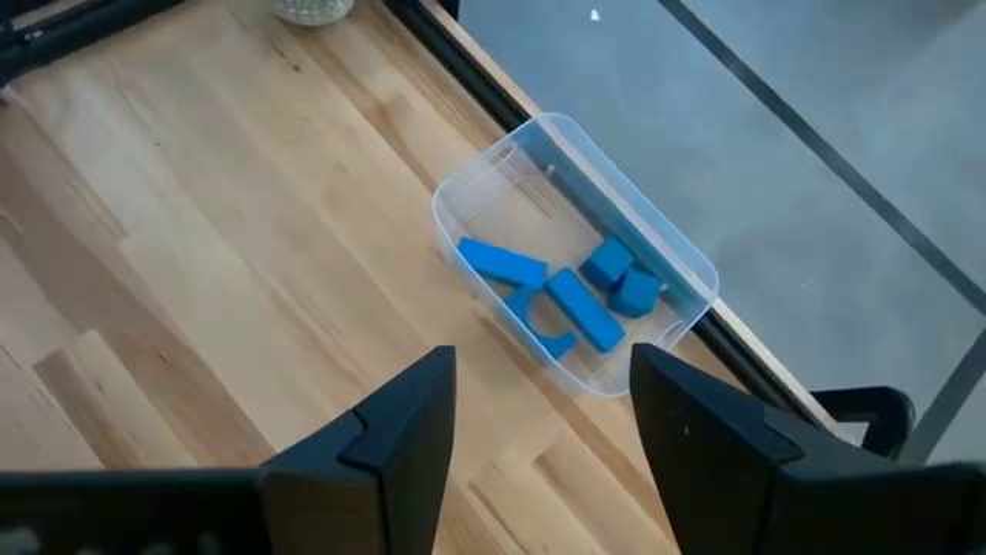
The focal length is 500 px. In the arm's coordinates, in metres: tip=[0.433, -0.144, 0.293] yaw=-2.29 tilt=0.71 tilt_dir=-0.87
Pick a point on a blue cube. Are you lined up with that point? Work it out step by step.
Blue cube: at (607, 262)
Spot straight below the gripper: (465, 429)
Gap right in the picture ≈ 0.113 m
Gap up in the picture ≈ 0.135 m
Picture right, in the arm's axes = (cos(yaw), sin(yaw)) = (cos(-2.29), sin(-2.29)) = (-0.659, -0.752)
Picture up, in the arm's axes = (-sin(yaw), cos(yaw)) = (0.752, -0.659)
Move = gap right · picture right + gap up · picture up = 0.113 · (-0.659, -0.752) + 0.135 · (0.752, -0.659) = (0.027, -0.174) m
Goal = tip + move = (0.433, -0.144) + (0.027, -0.174) = (0.460, -0.318) m
Distance to move = √(0.027² + (-0.174)²) = 0.176 m
Lined up (within 0.02 m)? 0.176 ≥ 0.02, so no
